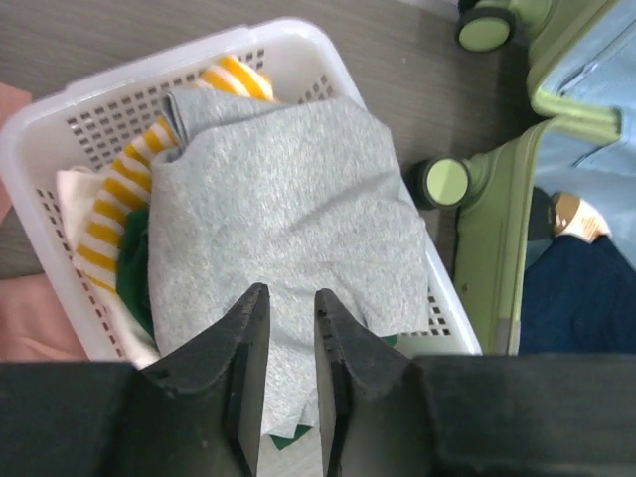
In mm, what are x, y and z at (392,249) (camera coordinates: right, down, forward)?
(55, 9, 327)

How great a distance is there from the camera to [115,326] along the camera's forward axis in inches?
11.53

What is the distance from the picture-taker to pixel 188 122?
0.765 ft

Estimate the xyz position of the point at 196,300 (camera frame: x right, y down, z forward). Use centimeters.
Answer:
(-6.9, 3.5, 23.8)

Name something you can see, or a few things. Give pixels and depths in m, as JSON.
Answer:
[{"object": "grey cloth", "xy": [293, 189], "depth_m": 0.295}]

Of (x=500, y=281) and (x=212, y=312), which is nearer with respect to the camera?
(x=212, y=312)

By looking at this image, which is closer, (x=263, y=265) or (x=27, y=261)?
(x=263, y=265)

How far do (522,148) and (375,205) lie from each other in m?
0.170

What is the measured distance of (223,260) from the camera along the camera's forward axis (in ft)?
0.859

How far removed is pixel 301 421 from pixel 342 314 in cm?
28.6

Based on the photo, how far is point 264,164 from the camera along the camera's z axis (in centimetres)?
27.4

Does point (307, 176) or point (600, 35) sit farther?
point (600, 35)

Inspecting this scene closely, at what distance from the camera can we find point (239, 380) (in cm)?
7.1

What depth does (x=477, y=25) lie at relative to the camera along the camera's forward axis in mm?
418

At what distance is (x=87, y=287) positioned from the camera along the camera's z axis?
0.295m

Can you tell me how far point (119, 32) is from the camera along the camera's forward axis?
15.79 inches

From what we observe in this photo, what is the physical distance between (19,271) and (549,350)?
53.6 cm

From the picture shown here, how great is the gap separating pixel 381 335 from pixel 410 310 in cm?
3.3
